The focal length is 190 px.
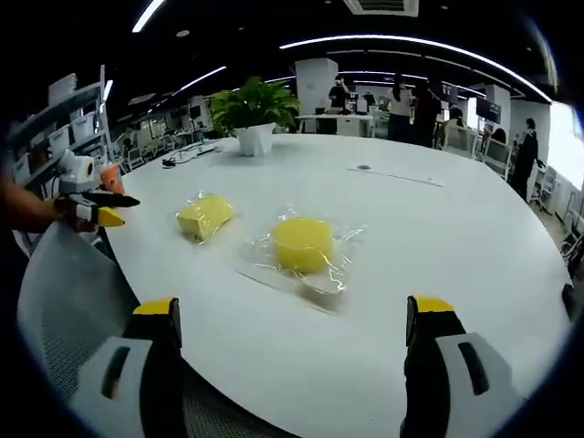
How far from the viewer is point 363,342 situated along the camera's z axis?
0.149 metres

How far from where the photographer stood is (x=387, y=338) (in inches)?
5.74

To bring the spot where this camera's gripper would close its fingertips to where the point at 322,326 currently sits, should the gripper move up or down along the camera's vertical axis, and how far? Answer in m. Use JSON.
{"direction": "down", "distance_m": 0.058}

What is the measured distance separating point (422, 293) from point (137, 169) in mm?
1779

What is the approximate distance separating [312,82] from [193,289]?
6.181 m

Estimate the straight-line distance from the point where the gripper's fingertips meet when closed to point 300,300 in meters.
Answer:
0.086

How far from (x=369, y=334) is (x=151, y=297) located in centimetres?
28.4

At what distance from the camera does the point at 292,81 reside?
5.058m

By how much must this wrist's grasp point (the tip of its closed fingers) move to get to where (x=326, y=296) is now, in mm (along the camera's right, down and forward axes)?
(26, 37, 76)

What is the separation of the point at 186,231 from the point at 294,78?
21.059ft

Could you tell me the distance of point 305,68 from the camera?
4.614 metres

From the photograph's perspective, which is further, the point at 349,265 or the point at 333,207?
the point at 333,207

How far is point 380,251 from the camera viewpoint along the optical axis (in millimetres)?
253

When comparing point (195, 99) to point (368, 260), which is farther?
point (195, 99)

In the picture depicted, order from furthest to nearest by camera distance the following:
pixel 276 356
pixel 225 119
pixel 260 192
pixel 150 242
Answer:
pixel 225 119 → pixel 260 192 → pixel 150 242 → pixel 276 356

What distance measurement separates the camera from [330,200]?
390mm

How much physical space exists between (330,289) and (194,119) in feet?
20.284

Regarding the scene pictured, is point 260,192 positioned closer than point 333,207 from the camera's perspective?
No

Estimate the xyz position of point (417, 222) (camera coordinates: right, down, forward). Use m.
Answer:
(0.227, 0.012, 0.300)

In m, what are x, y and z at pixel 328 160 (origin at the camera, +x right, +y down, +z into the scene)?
(0.118, -0.190, 0.633)

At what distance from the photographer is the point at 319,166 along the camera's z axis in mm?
579

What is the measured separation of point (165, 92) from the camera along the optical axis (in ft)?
13.767

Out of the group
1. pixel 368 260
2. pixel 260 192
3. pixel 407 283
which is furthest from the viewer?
pixel 260 192

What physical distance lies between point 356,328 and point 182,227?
32.5 cm

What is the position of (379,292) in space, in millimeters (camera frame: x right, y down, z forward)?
(101, 91, 197)

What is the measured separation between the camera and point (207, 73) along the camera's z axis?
4056 mm

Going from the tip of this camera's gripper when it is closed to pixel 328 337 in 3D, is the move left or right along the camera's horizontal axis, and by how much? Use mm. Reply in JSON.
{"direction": "right", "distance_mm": 24}
